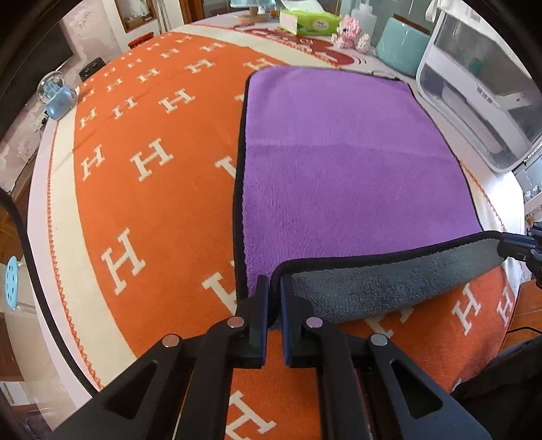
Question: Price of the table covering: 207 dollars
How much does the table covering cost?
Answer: 207 dollars

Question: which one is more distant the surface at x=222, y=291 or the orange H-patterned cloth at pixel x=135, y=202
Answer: Of the pair the surface at x=222, y=291 and the orange H-patterned cloth at pixel x=135, y=202, the one farther out is the orange H-patterned cloth at pixel x=135, y=202.

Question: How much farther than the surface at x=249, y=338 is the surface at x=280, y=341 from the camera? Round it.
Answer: The surface at x=280, y=341 is more remote from the camera than the surface at x=249, y=338 by 0.07 metres.

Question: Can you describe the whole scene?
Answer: A table with an orange and white patterned covering fills most of the view, and a purple cloth with a dark border lies on it with its near end folded over to show grey. Dark gripper parts reach in from the bottom and the right. Assorted household items, including a clear plastic container, sit around the far edge of the table.

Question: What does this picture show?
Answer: A gripper is at a purple cloth with a dark edge and a folded-over grey part, lying on a table with an orange patterned covering.

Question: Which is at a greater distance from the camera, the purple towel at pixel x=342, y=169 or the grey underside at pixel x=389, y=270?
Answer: From the camera's viewpoint, the farther of the purple towel at pixel x=342, y=169 and the grey underside at pixel x=389, y=270 is the purple towel.

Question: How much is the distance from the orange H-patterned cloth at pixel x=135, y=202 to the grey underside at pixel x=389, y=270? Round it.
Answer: Going straight from the orange H-patterned cloth at pixel x=135, y=202 to the grey underside at pixel x=389, y=270 covers 0.23 metres.

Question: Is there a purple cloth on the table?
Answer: Yes, there is.

